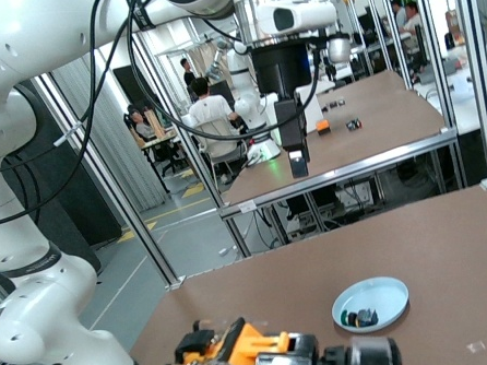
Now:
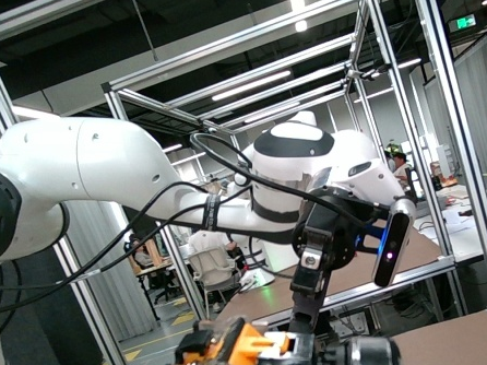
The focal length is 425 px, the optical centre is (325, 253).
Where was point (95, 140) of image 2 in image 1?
moved
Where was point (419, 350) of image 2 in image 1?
[419, 225]
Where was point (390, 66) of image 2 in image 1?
out of view
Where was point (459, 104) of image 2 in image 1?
out of view
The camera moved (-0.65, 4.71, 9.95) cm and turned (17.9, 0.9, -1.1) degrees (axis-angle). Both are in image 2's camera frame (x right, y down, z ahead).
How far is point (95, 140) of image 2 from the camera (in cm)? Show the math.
Match in image 1: it moved, so can't triangulate
Depth by eye: about 48.5 cm
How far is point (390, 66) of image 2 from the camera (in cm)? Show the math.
Match in image 1: out of view, so can't triangulate
Depth by eye: about 178.8 cm
